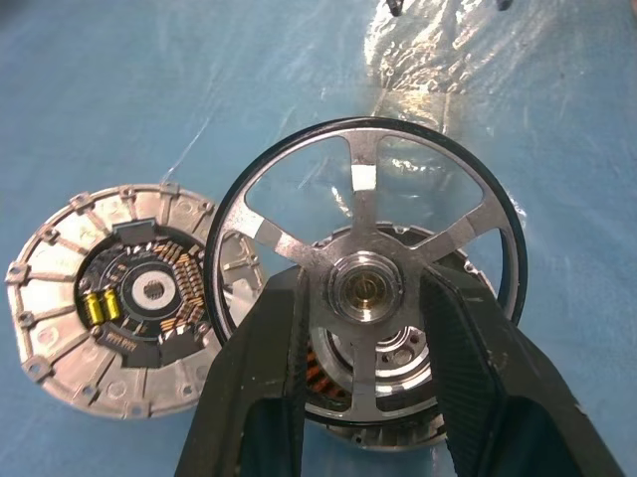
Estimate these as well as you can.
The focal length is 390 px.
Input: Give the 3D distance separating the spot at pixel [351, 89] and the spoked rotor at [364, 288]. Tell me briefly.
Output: About 20.8 centimeters, straight-line.
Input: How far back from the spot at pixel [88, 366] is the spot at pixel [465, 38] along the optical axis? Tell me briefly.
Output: 15.7 centimeters farther.
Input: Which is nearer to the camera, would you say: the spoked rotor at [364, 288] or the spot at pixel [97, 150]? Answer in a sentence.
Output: That would be the spoked rotor at [364, 288].
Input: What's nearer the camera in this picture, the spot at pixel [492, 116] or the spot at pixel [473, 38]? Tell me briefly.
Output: the spot at pixel [492, 116]
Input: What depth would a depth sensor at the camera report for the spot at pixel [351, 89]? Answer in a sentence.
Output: The camera is 27.5 centimeters from the spot at pixel [351, 89].
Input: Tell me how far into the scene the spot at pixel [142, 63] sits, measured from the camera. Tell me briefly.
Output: Somewhere near 32.4 centimeters.
